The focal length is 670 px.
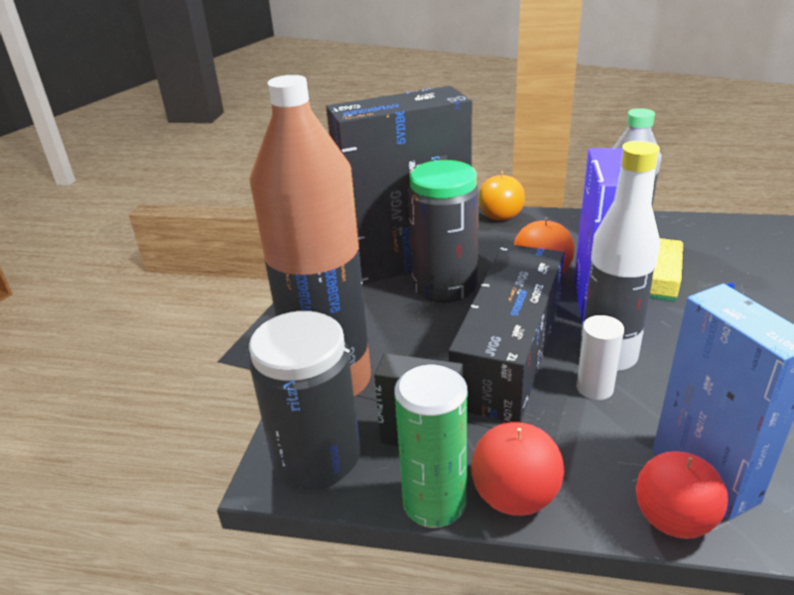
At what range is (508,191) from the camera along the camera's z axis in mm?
941

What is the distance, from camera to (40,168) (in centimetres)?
314.7

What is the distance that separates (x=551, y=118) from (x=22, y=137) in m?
2.802

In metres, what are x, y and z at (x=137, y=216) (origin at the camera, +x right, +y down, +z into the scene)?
(-0.838, -0.261, 2.173)

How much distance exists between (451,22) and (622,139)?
3866mm

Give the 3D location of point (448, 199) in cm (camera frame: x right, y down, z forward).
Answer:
(5.6, -10.7, 73.7)

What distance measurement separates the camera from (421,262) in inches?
31.13

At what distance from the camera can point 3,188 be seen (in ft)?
9.733

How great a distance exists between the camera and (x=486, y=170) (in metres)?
2.856

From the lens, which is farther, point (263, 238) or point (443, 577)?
point (443, 577)

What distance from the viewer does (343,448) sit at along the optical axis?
0.577 meters

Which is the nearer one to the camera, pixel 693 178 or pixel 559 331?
pixel 559 331

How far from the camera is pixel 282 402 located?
1.737ft

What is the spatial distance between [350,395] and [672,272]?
17.36 inches

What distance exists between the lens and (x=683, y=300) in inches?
31.24

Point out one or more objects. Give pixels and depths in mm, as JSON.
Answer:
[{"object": "box", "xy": [508, 330], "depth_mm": 641}, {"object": "bottle", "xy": [626, 252], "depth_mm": 620}]

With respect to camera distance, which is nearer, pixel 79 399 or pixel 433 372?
pixel 433 372

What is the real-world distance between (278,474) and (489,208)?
514mm
